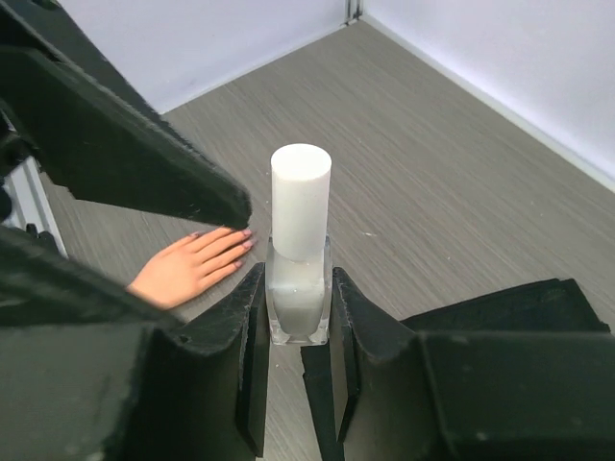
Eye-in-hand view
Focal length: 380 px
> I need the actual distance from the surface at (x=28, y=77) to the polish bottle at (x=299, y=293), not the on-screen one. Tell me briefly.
Close to 96 mm.
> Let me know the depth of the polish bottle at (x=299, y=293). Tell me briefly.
Roughly 115 mm from the viewpoint.
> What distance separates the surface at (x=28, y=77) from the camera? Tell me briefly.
Somewhere near 101 mm.
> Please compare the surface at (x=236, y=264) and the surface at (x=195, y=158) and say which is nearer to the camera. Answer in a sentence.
It looks like the surface at (x=195, y=158) is nearer.
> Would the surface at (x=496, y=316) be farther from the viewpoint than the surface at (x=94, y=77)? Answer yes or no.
Yes
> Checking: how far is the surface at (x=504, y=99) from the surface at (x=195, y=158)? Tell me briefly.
681 mm
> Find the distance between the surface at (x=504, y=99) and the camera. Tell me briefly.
Estimated at 647 mm.
